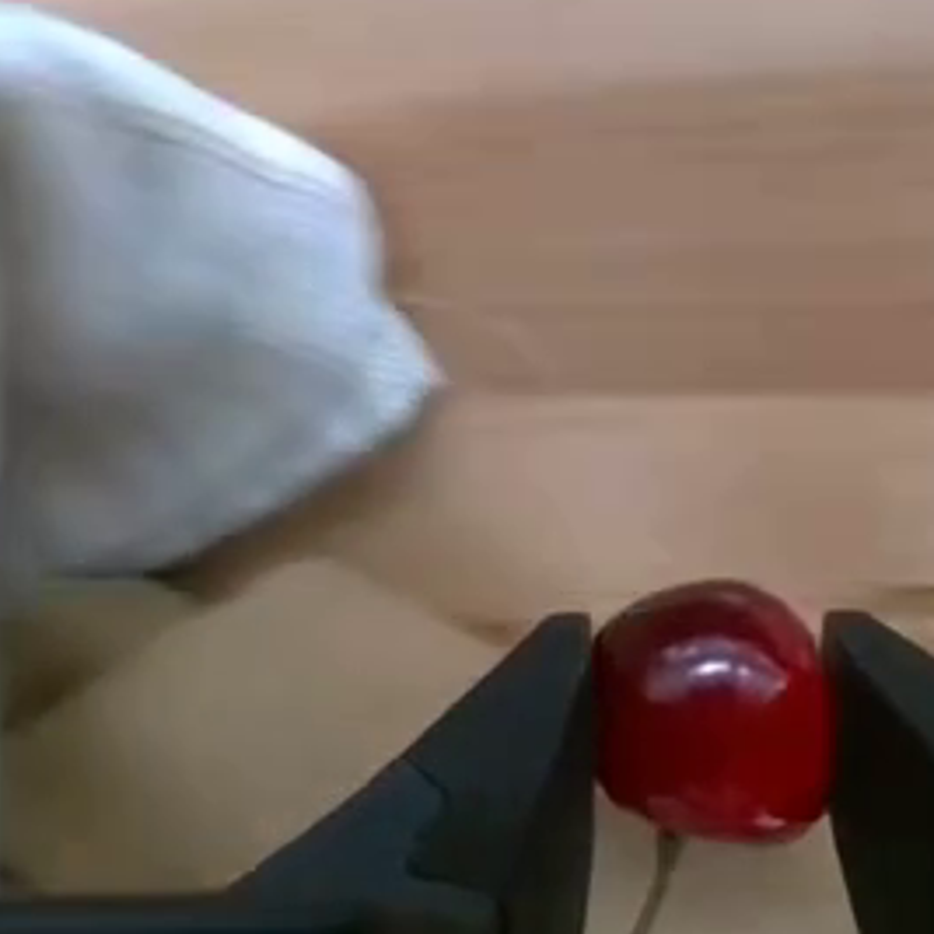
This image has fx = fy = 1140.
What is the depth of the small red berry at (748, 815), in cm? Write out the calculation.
Actual size ≈ 1.7 cm
Endpoints: (623, 809), (816, 819)
Size in pixels = √((816 - 623)² + (819 - 809)²) = 193 px
Distance from the camera = focal length × actual size / size in pixels = 1140 × 1.7 / 193 = 10.0 cm
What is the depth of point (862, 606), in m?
0.123
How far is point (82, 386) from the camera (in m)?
0.109
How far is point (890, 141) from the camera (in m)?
0.114
